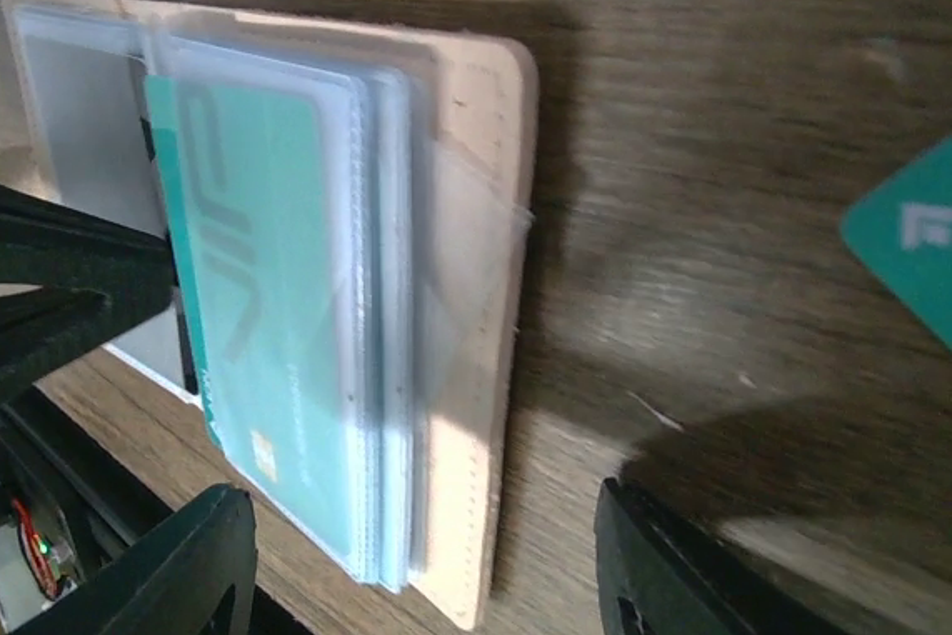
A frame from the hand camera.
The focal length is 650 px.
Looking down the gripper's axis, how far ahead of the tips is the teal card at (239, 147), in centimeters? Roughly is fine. 4 cm
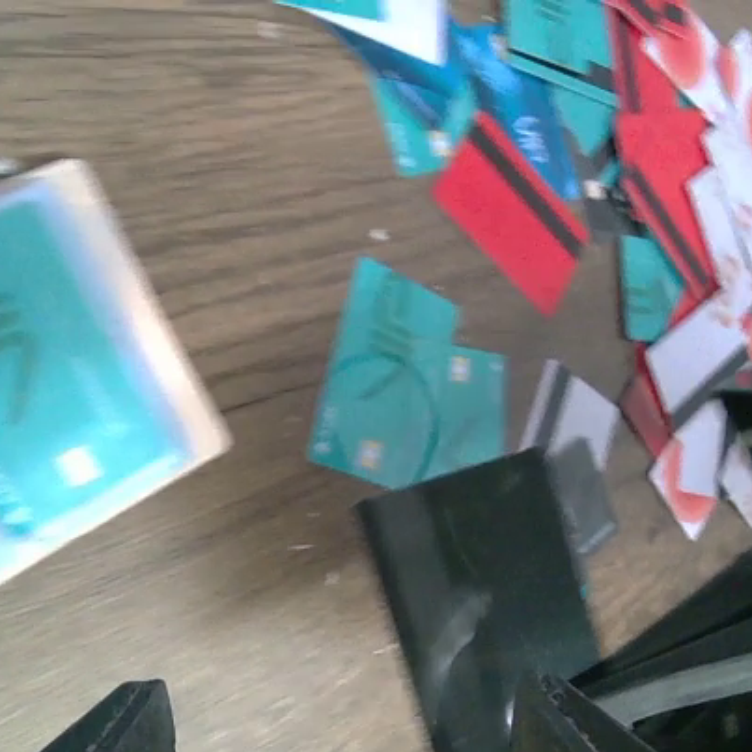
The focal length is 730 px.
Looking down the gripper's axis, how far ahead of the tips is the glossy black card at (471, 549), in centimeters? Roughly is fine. 9 cm
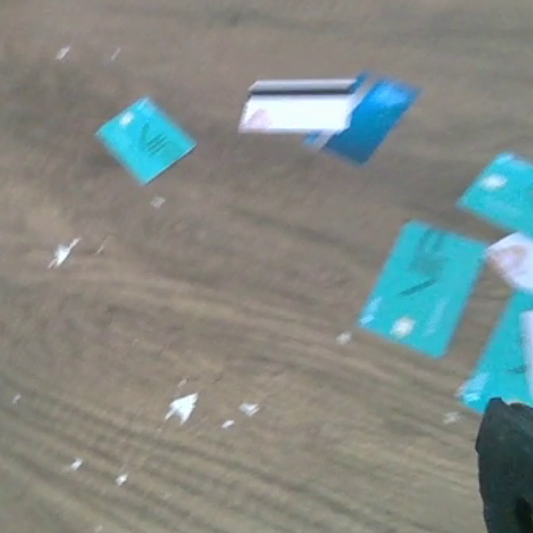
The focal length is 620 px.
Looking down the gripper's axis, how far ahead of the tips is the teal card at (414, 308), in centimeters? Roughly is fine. 26 cm
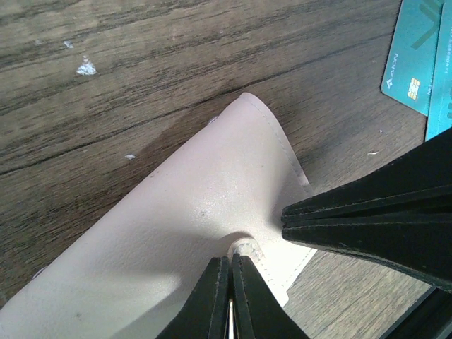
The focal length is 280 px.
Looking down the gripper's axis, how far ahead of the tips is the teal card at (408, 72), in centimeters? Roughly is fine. 9 cm
